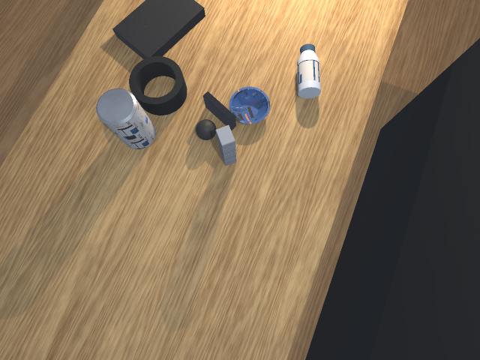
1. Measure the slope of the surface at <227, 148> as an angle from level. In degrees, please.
Around 89 degrees
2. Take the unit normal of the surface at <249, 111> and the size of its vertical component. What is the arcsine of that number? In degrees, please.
Around 90 degrees
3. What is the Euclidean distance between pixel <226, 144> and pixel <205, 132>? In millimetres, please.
Around 102 mm
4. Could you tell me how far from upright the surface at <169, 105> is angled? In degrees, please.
Around 0 degrees
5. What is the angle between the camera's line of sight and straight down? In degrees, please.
Around 14 degrees
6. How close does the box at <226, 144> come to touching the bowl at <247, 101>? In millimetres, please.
Around 50 mm
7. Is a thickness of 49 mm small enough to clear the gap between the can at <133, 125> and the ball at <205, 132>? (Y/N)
Y
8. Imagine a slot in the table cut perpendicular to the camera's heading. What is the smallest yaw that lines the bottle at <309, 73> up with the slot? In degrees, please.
Around 89 degrees
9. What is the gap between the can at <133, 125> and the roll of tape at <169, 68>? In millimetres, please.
Around 15 mm
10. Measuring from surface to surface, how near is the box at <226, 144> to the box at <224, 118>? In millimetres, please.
Around 37 mm
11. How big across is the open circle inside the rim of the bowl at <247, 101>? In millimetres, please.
Around 71 mm
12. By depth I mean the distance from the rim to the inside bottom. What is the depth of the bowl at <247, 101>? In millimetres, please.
Around 19 mm
